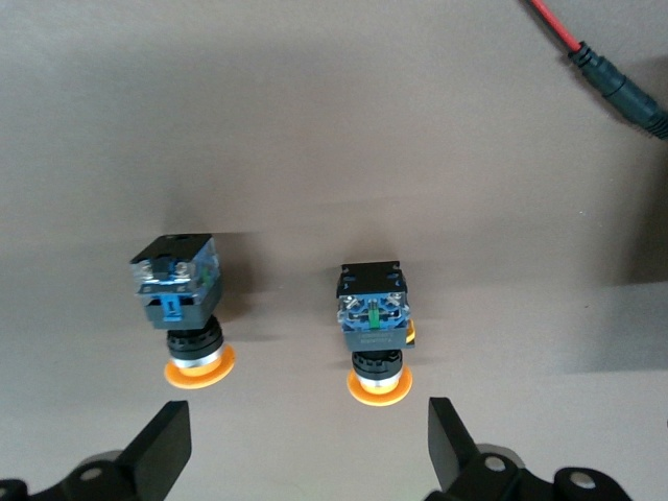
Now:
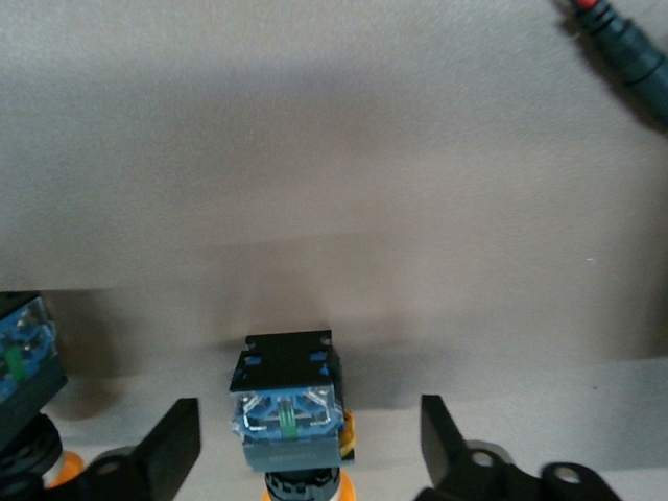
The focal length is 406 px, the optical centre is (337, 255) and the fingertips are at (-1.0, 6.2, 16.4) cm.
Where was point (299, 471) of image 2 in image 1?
[377, 351]
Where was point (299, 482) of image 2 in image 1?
[377, 359]
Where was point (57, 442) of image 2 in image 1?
[221, 332]
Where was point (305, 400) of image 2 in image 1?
[386, 301]
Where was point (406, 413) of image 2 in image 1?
[447, 322]
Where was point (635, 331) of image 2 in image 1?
[615, 264]
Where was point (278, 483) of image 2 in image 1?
[363, 360]
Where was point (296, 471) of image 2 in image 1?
[376, 351]
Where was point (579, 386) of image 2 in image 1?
[575, 305]
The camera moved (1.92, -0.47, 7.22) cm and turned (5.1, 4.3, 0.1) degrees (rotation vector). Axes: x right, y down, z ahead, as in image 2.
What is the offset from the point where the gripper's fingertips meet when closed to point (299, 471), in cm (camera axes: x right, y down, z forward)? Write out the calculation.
In image 1: (377, 351)
Lens distortion: small
Without the rotation = (377, 351) rotated by (-5.1, -4.3, -0.1) degrees = (347, 390)
Parallax in y = 390 − 471 = -81 px
Pixels from centre = 390 − 255 = 135 px
Depth = (focal length × move down − pixels from centre × move ahead) ÷ parallax = (406 × (-0.47) − 135 × 7.22) ÷ (-81) = (-190.82 − 974.7) ÷ (-81) = -1165.52 ÷ (-81) = 14.4 cm
Right of the camera = (x − centre x) × depth ÷ focal length = (299 − 337) × 14.4 ÷ 406 = -1.3 cm
Down from the camera = (y − centre y) × depth ÷ focal length = (471 − 255) × 14.4 ÷ 406 = 7.7 cm
From the fingertips = (right, down, depth) − fingertips = (-1.3, 7.7, 14.4) − (-1.0, 6.2, 16.4) = (-0.3, 1.5, -2.0) cm
Would closing now pinch that exact spot? maybe
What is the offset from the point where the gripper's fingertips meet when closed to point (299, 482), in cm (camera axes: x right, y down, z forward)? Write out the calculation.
In image 1: (377, 359)
Lens distortion: small
Without the rotation = (377, 359) rotated by (-5.1, -4.3, -0.1) degrees = (347, 398)
Parallax in y = 398 − 482 = -84 px
Pixels from centre = 398 − 255 = 143 px
Depth = (focal length × move down − pixels from centre × move ahead) ÷ parallax = (406 × (-0.47) − 143 × 7.22) ÷ (-84) = (-190.82 − 1032.46) ÷ (-84) = -1223.28 ÷ (-84) = 14.6 cm
Right of the camera = (x − centre x) × depth ÷ focal length = (299 − 337) × 14.6 ÷ 406 = -1.4 cm
Down from the camera = (y − centre y) × depth ÷ focal length = (482 − 255) × 14.6 ÷ 406 = 8.2 cm
From the fingertips = (right, down, depth) − fingertips = (-1.4, 8.2, 14.6) − (-1.0, 6.2, 16.4) = (-0.4, 2.0, -1.8) cm
Would closing now pinch that exact spot? no
